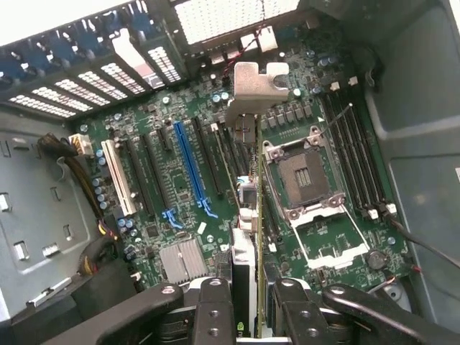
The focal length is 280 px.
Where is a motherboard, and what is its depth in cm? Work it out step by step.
Location: (169, 168)
Opposite edges: (118, 227), (377, 142)
Size in the image = sqrt((377 - 118)^2 + (227 - 142)^2) = 273 px
Real size ≈ 30.6 cm
Depth = focal length * real size / size in the image = 280 * 30.6 / 273 = 31.4 cm
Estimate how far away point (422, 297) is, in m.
0.322
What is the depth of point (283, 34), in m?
0.309
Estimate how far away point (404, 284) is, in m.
0.334
